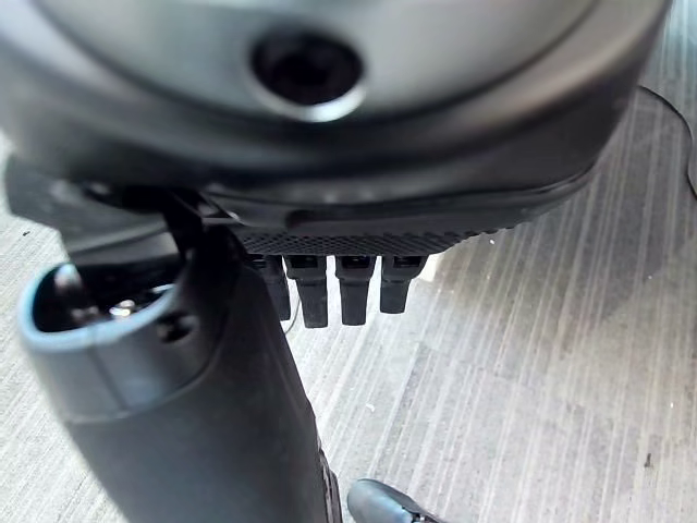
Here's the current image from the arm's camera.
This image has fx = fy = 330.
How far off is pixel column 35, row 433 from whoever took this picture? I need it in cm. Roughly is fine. Around 59 centimeters.
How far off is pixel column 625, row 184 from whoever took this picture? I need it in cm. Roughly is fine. Around 79 centimeters.
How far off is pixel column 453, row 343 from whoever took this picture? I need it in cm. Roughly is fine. Around 71 centimeters.
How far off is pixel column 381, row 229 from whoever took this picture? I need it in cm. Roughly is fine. Around 8 centimeters.
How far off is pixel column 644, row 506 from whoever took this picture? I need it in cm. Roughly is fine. Around 55 centimeters.
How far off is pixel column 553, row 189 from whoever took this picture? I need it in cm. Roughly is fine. Around 7 centimeters.
